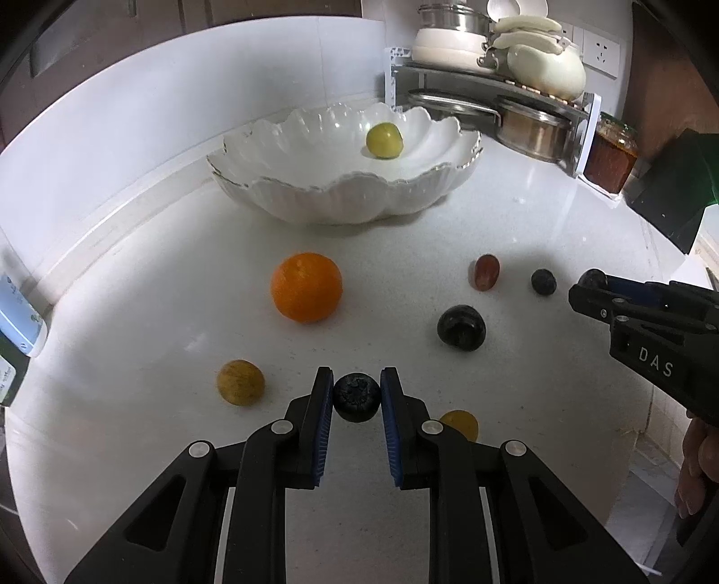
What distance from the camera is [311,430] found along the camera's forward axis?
2.95 inches

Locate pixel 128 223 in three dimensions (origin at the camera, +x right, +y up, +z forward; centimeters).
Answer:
(-32.3, 11.4, 27.8)

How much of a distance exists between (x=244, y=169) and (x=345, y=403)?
277mm

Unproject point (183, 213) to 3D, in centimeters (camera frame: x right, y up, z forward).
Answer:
(-22.5, 11.9, 29.3)

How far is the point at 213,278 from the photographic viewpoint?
21.0 centimetres

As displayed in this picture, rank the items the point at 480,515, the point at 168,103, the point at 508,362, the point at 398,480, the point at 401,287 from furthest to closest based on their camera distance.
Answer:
1. the point at 168,103
2. the point at 401,287
3. the point at 508,362
4. the point at 398,480
5. the point at 480,515

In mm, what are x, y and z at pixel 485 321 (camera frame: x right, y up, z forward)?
(86, -11, 170)

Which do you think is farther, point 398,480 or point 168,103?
point 168,103

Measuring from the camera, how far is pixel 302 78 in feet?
1.165

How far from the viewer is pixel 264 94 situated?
331mm

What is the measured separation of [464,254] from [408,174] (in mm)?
134

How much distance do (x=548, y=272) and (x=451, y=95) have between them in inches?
22.44

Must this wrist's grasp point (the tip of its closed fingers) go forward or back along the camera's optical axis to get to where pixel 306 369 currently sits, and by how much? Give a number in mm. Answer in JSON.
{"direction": "forward", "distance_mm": 26}

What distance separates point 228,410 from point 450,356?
135mm

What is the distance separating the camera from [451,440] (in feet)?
0.221

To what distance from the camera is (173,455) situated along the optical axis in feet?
0.392

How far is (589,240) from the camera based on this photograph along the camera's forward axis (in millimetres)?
224

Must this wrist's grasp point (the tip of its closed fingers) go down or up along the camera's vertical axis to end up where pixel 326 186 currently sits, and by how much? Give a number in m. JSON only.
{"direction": "up", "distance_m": 0.111}

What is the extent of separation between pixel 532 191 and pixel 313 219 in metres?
0.290

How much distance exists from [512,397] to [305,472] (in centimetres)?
12.9

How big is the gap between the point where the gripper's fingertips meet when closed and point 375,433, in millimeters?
33

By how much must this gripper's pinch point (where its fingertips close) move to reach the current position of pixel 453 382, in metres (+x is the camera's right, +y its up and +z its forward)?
(0.055, -0.009, 0.015)

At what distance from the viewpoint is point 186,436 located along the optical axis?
0.128 m

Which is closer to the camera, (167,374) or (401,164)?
(167,374)

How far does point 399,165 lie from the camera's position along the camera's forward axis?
0.303 m

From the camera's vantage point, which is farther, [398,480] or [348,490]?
[348,490]

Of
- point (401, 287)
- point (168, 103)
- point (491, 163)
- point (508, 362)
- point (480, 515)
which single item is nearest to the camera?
point (480, 515)
